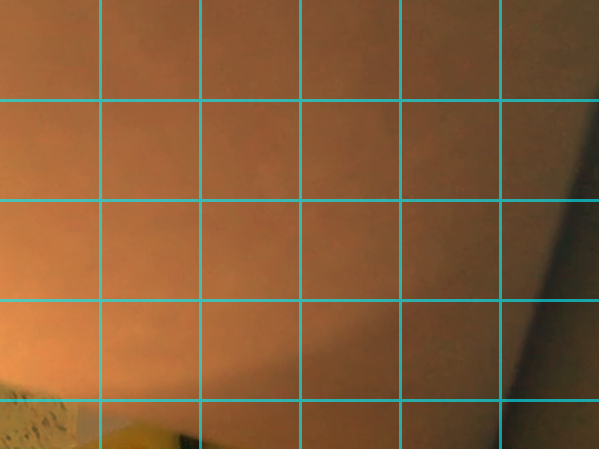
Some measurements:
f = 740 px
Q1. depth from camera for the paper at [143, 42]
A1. around 7.5 cm

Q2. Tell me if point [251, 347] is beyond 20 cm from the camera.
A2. no

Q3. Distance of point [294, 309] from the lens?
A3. around 7.5 cm

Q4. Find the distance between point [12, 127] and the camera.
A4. around 9.9 cm

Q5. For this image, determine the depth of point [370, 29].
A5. around 5.7 cm

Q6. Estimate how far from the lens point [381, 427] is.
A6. around 7.3 cm

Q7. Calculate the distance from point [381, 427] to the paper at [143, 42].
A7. around 4.5 cm

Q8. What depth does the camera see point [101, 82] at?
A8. around 8.2 cm

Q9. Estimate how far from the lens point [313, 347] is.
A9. around 7.5 cm

